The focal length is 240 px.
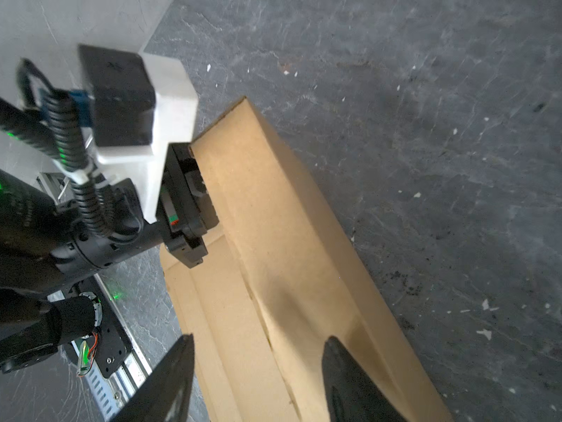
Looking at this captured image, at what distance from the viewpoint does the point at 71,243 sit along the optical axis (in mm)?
150

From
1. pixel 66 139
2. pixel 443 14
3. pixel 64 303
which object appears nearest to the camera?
pixel 66 139

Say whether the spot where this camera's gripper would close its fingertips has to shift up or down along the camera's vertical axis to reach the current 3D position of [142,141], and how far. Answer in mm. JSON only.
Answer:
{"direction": "up", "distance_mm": 83}

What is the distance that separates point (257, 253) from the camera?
12.3 cm

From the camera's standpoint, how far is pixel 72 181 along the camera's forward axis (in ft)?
0.340

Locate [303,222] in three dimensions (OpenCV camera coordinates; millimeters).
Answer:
(10, 6, 118)

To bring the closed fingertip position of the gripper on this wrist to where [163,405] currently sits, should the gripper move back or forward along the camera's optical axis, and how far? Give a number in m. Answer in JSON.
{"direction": "back", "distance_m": 0.034}

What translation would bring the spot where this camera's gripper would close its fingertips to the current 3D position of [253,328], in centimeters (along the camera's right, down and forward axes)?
(-2.5, 8.5, 19.4)

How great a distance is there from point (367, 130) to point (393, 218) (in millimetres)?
98

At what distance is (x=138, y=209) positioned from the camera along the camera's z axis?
0.515ft

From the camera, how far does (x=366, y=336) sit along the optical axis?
10.4cm

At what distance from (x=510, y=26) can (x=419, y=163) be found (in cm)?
14.3

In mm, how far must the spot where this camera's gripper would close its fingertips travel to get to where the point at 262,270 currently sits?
35

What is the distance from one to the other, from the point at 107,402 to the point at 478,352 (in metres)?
0.507

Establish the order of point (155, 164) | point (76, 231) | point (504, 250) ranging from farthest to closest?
point (504, 250), point (76, 231), point (155, 164)

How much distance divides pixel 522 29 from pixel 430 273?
23.6 cm

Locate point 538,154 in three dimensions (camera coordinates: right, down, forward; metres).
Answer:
(0.233, -0.049, 0.240)

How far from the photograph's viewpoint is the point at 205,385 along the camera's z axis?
301 mm

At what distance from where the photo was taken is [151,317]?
1.148 ft

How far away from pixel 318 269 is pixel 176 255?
0.109 m

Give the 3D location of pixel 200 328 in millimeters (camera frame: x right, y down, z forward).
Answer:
(-111, 150, 311)

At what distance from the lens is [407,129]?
0.272 m

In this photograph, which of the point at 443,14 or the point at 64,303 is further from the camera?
the point at 64,303

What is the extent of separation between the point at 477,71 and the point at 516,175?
0.104m

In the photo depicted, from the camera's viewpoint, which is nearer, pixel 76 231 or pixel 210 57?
pixel 76 231

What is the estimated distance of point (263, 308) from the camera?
4.66 inches

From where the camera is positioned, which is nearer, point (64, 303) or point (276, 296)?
point (276, 296)
